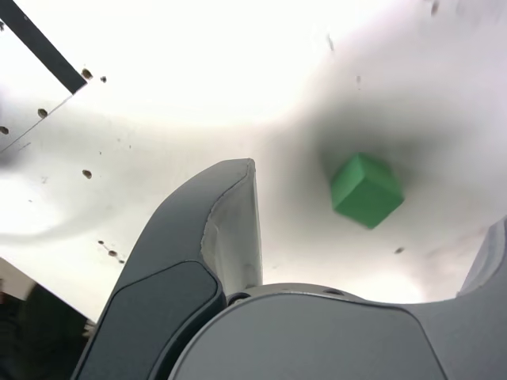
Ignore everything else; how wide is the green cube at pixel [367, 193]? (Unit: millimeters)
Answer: 55 millimeters.
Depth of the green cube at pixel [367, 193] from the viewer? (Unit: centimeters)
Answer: 23.9 centimeters.
